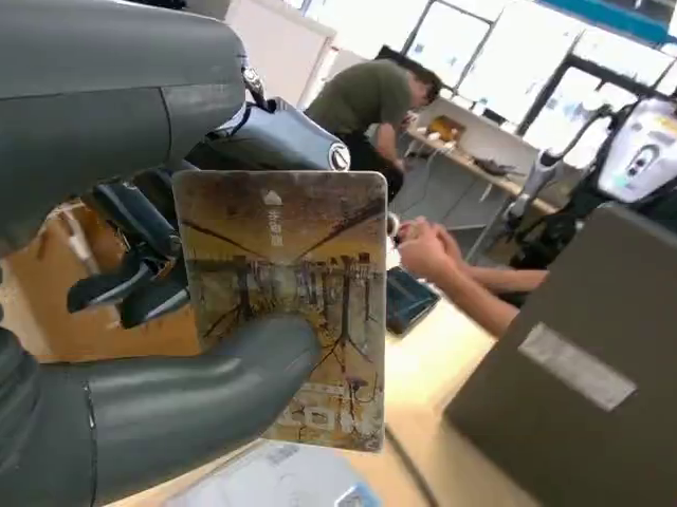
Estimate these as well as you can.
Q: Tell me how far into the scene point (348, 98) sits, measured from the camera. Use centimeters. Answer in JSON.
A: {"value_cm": 217.5}
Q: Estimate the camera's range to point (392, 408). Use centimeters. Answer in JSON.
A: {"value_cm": 40.4}
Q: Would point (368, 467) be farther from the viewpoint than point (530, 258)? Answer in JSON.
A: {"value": false}
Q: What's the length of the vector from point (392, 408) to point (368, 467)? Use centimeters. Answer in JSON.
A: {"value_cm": 7.8}
